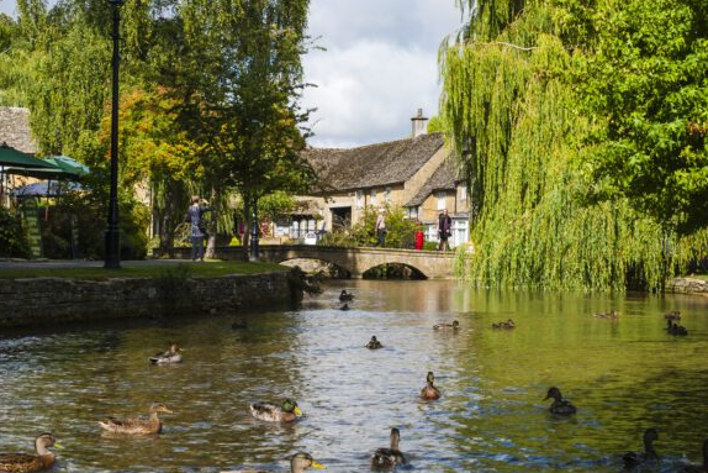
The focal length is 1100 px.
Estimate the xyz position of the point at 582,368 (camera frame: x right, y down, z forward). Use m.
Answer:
(3.94, 2.28, 18.66)

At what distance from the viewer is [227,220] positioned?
240ft

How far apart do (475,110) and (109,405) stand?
23.9 meters

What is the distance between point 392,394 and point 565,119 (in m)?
21.0

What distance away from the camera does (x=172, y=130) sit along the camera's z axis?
4503cm

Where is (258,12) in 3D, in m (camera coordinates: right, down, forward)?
(-4.59, -10.82, 53.95)

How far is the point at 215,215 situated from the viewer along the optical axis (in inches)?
1723

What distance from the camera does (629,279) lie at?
3982cm

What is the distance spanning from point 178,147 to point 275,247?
16.1 metres

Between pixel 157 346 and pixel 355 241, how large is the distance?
4990cm

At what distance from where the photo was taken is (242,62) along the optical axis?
146 ft

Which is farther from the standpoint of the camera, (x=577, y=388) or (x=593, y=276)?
(x=593, y=276)

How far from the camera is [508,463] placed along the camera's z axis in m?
11.2

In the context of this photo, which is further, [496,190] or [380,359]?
[496,190]

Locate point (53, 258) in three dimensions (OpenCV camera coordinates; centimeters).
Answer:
(-1029, 77, 3884)

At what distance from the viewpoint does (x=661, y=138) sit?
16.1 meters

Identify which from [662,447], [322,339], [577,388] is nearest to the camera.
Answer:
[662,447]

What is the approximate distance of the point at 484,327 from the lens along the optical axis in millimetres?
26882

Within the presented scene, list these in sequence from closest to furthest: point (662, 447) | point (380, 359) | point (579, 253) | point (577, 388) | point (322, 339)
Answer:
point (662, 447) < point (577, 388) < point (380, 359) < point (322, 339) < point (579, 253)

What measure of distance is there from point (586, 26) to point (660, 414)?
10.5m

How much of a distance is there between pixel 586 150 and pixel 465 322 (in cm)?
933

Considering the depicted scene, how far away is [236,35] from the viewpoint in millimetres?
51814

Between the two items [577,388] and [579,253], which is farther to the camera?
[579,253]
